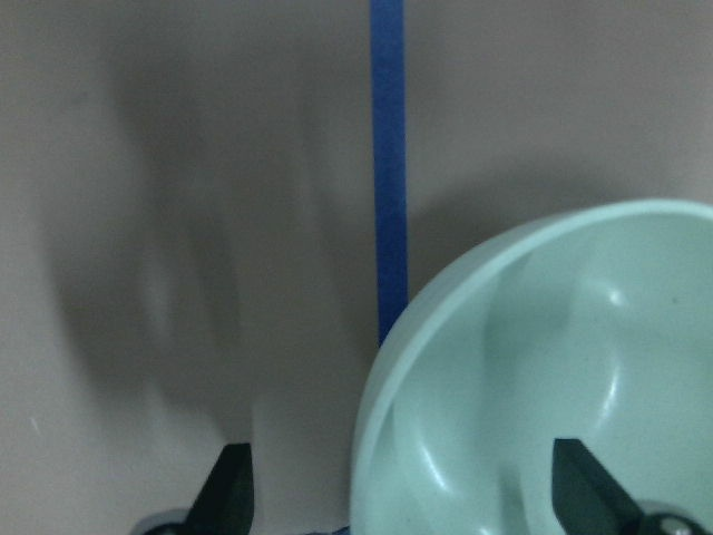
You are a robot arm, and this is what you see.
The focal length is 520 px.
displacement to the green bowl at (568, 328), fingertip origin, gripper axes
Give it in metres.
0.056 meters to the right, 0.037 meters up and 0.015 meters forward.

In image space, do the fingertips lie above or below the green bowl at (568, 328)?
Below.

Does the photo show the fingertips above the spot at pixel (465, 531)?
Yes.

